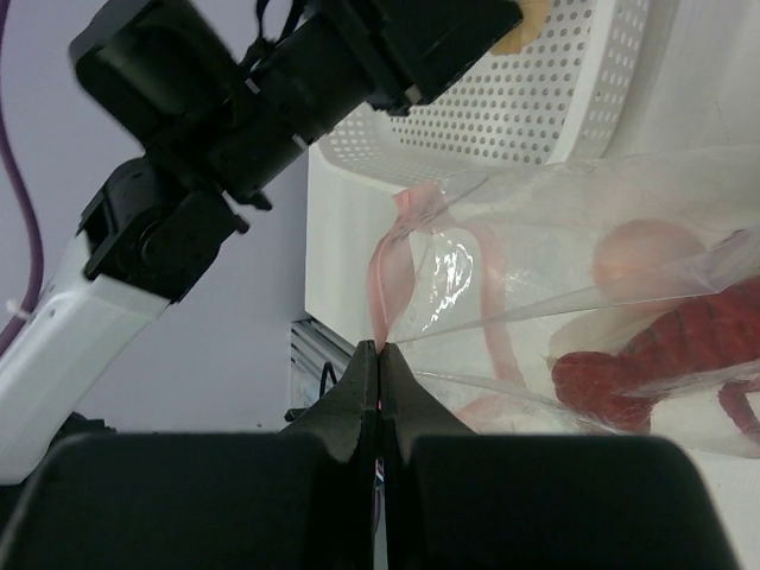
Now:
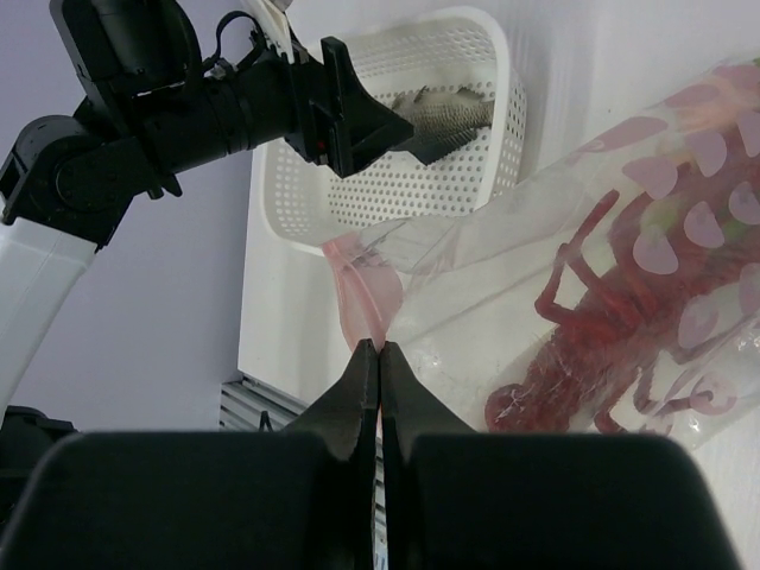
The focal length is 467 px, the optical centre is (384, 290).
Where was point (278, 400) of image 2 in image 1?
[342, 348]
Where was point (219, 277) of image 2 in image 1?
[281, 213]
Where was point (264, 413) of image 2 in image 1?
[326, 363]
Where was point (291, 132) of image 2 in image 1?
moved
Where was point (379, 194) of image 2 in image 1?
[446, 124]
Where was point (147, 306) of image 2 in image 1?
hidden
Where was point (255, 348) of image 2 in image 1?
[320, 291]
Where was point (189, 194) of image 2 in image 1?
hidden
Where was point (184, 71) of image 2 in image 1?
moved
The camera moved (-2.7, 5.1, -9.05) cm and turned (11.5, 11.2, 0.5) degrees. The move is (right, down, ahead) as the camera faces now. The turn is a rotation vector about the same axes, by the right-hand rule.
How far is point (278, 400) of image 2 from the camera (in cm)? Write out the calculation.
In image 1: (342, 348)
Lens distortion: small
With the camera's turn undone = (342, 348) rotated by (-11.5, -11.2, -0.5) degrees = (243, 452)
Shift in y = 452 − 400 = 52 px
Pixels from centre = 452 − 290 = 162 px
Depth = (focal length × move down − pixels from centre × move ahead) / shift = (467 × 5.1 − 162 × (-9.05)) / 52 = (2381.7 − (-1466.1)) / 52 = 3847.8 / 52 = 74.0 cm
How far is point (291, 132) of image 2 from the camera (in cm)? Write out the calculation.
In image 1: it moved, so can't triangulate
Depth by eye ≈ 37.1 cm
